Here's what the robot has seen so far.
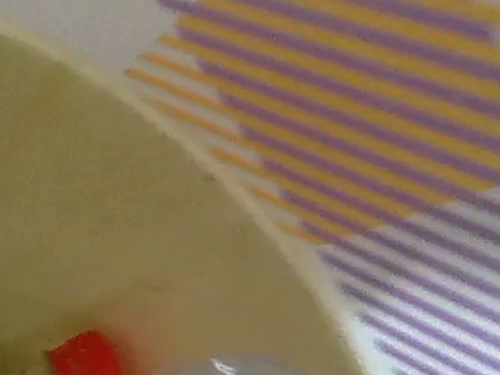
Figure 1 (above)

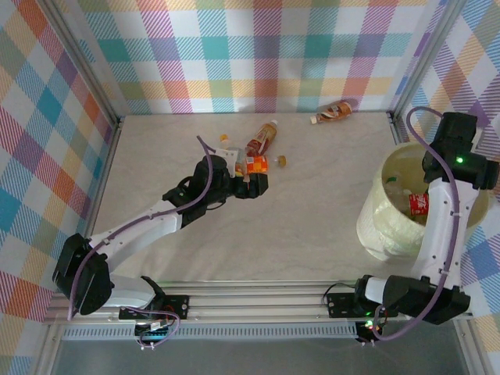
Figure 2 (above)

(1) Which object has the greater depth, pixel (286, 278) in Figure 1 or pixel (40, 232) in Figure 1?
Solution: pixel (40, 232) in Figure 1
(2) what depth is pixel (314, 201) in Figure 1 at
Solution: 8.7 inches
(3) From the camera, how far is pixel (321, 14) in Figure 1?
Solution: 7.3 inches
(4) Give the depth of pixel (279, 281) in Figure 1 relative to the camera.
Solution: 6.2 inches
